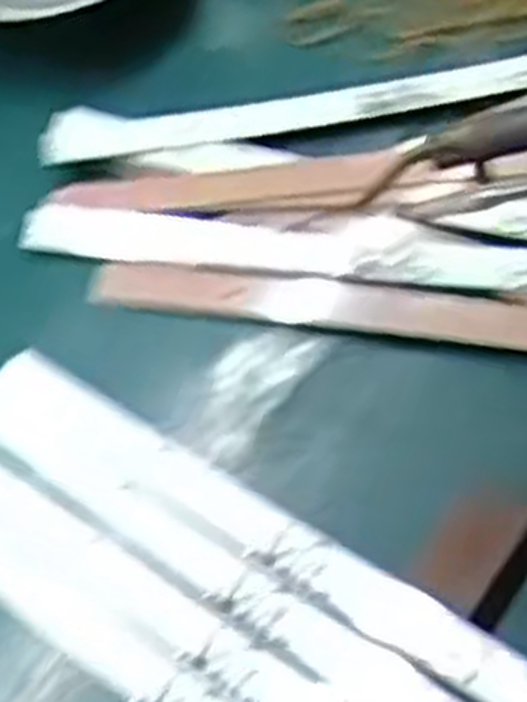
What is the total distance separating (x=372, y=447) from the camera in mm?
461

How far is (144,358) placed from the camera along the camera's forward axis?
48.9cm

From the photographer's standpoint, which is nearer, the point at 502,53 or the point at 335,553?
the point at 335,553

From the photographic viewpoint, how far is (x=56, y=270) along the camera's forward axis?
1.675 ft

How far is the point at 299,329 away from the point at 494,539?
0.391ft

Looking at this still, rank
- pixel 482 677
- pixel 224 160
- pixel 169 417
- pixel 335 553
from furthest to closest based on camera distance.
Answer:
pixel 224 160
pixel 169 417
pixel 335 553
pixel 482 677

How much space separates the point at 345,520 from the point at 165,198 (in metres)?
0.164

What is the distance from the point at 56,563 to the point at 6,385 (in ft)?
0.276

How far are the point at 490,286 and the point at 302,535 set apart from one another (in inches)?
5.18

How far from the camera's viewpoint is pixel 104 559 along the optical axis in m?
0.440

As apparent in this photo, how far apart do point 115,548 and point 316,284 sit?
135 millimetres

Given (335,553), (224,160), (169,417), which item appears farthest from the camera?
(224,160)

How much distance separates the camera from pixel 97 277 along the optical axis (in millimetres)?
508

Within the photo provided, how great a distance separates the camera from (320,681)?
39.6 centimetres

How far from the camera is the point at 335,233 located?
49.8 centimetres

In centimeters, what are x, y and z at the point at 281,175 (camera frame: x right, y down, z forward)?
(0.8, -7.5, 51.5)

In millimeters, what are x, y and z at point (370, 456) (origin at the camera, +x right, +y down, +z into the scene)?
(42, 42, 460)

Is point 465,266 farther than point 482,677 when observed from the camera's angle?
Yes

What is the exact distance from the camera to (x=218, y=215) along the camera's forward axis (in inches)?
20.04

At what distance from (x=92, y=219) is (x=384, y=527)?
0.604 ft

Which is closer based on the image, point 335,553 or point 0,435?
point 335,553

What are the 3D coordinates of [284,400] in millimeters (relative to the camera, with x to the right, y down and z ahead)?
(9, 20, 470)

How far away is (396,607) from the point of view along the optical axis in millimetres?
408
